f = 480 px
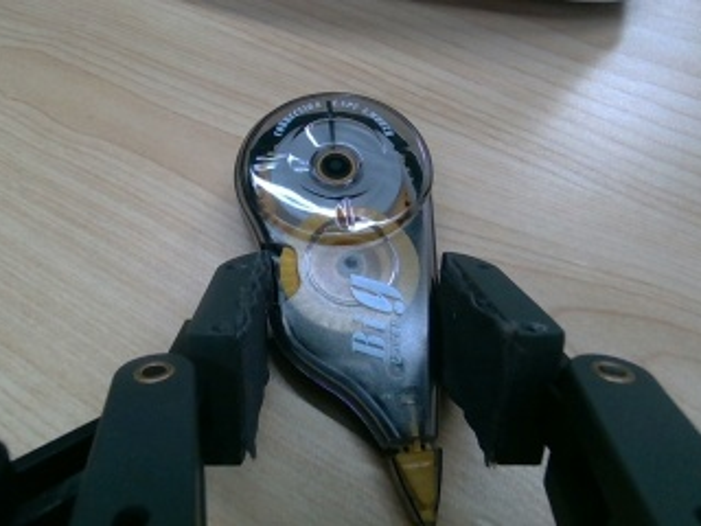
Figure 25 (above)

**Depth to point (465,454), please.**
~9.5 centimeters.

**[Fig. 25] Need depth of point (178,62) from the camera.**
~15.8 centimeters.

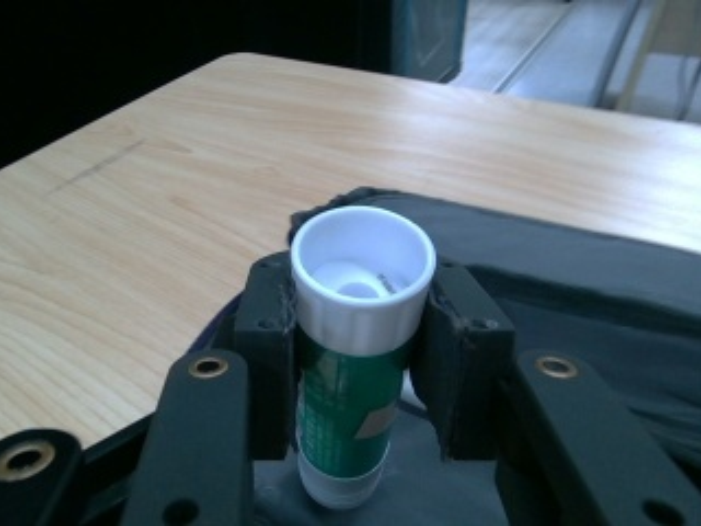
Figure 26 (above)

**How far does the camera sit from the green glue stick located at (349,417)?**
~9.9 centimeters.

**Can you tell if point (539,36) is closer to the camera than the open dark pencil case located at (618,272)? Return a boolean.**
False

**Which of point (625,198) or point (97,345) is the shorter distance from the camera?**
Point (97,345).

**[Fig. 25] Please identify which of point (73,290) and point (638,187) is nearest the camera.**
Point (73,290).

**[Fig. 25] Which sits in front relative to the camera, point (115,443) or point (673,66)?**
Point (115,443).

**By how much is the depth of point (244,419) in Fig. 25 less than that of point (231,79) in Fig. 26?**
40.0 centimeters.

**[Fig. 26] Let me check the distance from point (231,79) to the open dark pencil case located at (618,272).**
~40.2 centimeters.

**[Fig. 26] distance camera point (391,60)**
~137.5 centimeters.

